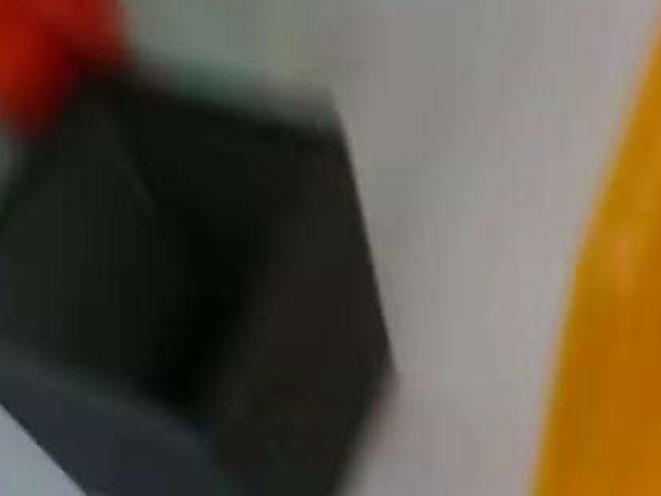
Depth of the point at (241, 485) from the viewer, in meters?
0.210 meters or so.

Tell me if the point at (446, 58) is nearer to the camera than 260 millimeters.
No

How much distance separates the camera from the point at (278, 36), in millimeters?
Approximately 353 millimeters.

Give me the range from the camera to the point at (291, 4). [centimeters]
About 35.7 centimeters.

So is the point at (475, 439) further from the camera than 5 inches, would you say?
Yes

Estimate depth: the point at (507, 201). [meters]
About 0.306 meters.

